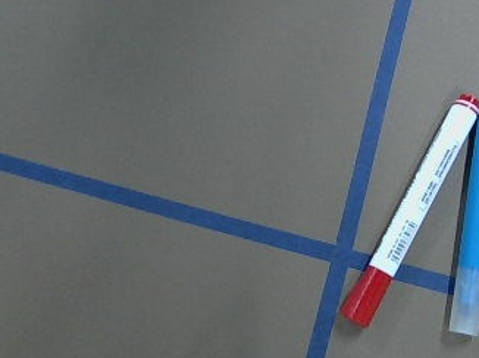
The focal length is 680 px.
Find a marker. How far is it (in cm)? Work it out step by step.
Position in the image: (363, 301)
Edge pixels: (353, 320), (470, 96)
Size in the image = sqrt((470 - 353)^2 + (320 - 96)^2) = 253 px
Actual size: about 14.2 cm
Depth = focal length * actual size / size in the image = 680 * 14.2 / 253 = 38.2 cm
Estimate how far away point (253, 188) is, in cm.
39.2
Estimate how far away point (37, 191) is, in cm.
39.7
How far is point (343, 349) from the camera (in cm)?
36.8
